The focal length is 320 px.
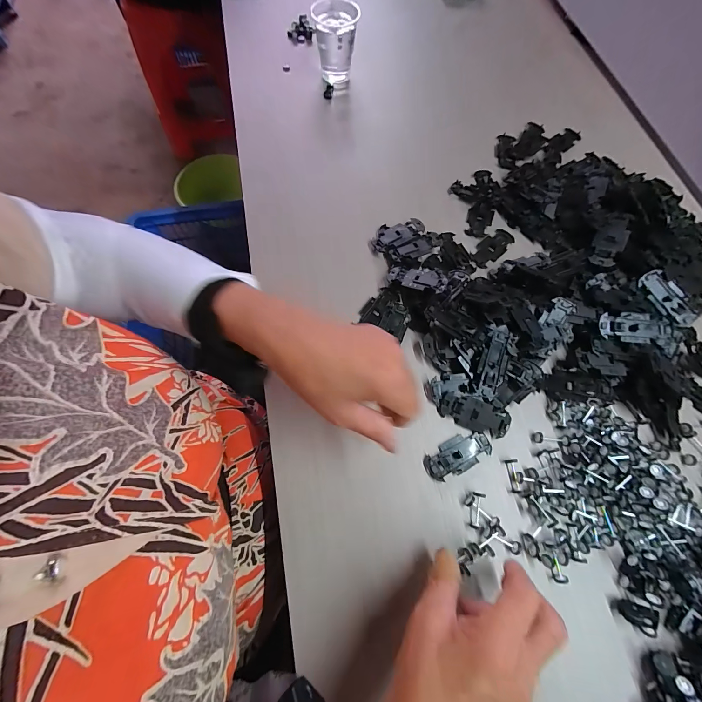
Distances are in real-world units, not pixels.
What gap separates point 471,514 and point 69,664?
277mm

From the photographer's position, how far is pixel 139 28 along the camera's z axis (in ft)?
3.639

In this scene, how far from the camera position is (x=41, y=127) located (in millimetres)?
1460

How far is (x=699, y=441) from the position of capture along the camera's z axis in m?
0.315

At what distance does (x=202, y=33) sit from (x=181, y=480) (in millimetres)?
1447

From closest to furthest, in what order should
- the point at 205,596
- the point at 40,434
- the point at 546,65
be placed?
1. the point at 40,434
2. the point at 205,596
3. the point at 546,65

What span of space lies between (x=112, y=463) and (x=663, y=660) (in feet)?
1.401

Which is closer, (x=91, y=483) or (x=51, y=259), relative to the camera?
(x=91, y=483)

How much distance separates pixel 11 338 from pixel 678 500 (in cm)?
52.1

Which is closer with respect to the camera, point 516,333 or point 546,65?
point 516,333

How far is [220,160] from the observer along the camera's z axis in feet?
4.027

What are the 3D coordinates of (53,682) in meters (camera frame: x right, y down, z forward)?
(-0.123, 0.137, 0.132)

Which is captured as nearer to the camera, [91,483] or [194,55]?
[91,483]

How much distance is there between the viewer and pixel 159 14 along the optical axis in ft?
3.417

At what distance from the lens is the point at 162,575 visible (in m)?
0.179

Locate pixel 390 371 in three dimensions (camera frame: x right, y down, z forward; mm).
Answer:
(26, 14, 209)

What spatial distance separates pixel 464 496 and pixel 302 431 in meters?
0.164

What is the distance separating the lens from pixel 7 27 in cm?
155.6

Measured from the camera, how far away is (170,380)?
0.243m

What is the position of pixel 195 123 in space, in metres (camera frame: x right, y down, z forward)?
(-0.650, -0.950, 1.328)

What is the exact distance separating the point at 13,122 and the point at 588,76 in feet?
7.223

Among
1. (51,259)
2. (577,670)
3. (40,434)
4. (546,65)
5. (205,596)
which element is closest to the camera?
(40,434)

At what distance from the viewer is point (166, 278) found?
0.253 m
